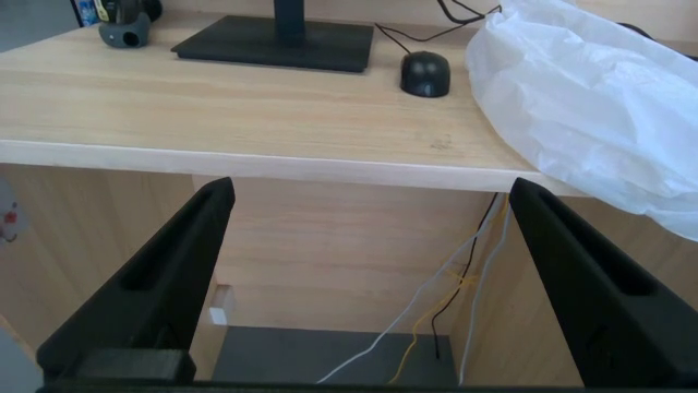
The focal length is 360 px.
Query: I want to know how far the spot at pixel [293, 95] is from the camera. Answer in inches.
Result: about 13.7 inches
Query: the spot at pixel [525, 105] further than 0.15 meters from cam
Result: yes
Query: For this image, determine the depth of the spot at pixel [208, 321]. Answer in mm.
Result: about 962 millimeters
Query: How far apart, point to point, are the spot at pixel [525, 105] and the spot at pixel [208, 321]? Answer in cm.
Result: about 96.2 centimeters
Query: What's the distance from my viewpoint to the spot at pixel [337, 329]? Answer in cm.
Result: about 111.9 centimeters
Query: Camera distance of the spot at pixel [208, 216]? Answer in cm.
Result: about 10.7 centimeters
